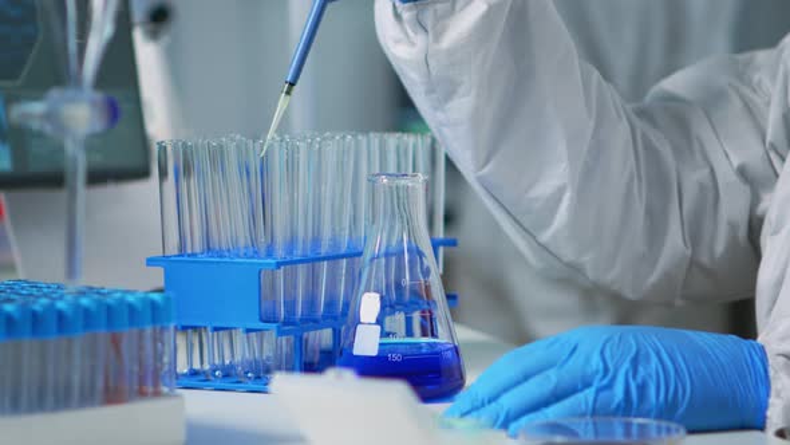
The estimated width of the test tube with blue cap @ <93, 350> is 12 mm.
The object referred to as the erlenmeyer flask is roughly 140 mm long.
